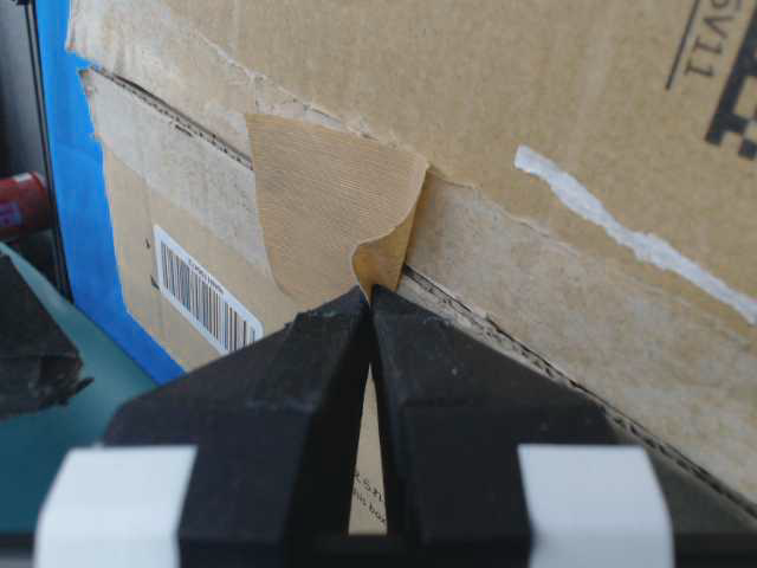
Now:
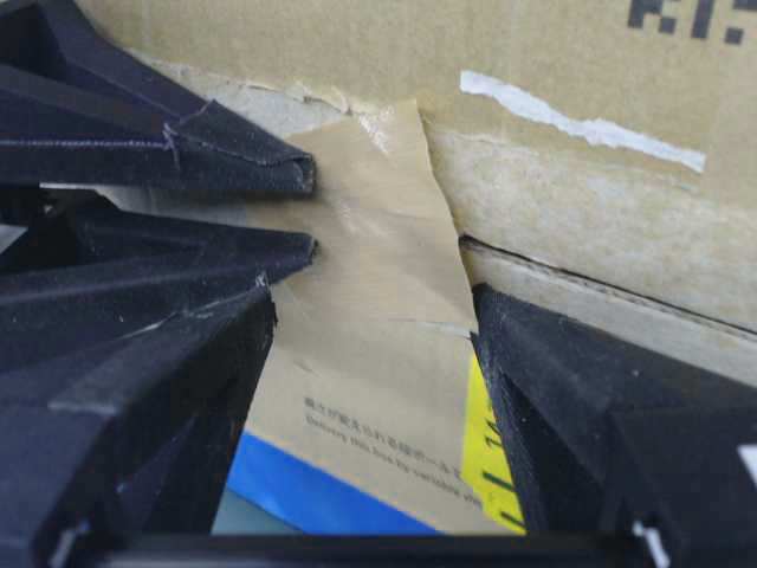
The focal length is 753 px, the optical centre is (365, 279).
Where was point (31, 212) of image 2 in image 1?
moved
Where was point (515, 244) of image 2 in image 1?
[537, 343]
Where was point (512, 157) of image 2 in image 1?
[553, 251]
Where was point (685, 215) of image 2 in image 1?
[725, 367]
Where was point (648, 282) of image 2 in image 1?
[670, 427]
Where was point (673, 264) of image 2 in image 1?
[701, 416]
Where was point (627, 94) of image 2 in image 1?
[688, 214]
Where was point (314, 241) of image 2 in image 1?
moved
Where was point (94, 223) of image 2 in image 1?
moved
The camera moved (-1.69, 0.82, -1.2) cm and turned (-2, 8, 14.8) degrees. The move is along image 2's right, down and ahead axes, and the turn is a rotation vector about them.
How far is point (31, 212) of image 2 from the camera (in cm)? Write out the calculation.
Match in image 1: it moved, so can't triangulate
Depth by eye ≈ 17.1 cm
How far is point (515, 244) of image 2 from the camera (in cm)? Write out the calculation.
Match in image 1: (537, 343)
Lens distortion: small
Corrected for the turn = (537, 343) rotated by (2, -8, -14.8) degrees = (437, 284)
Disparity in x = 437 - 515 = -78 px
Pixels from centre = 437 - 365 = 72 px
Depth = (focal length · move right - pixels from centre · move ahead) / disparity = (753 · (-1.69) - 72 · (-1.2)) / (-78) = (-1272.57 - (-86.4)) / (-78) = -1186.17 / (-78) = 15.2 cm
